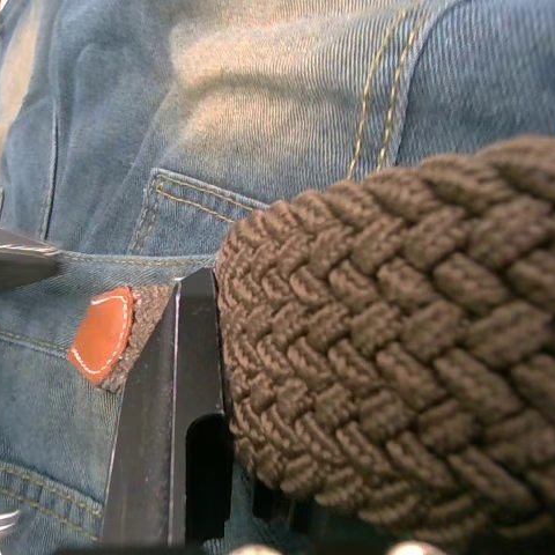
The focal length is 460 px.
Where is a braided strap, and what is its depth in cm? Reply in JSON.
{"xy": [404, 306], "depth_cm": 5.5}
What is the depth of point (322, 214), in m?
0.063
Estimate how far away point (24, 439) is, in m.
0.155
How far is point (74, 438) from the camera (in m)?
0.141
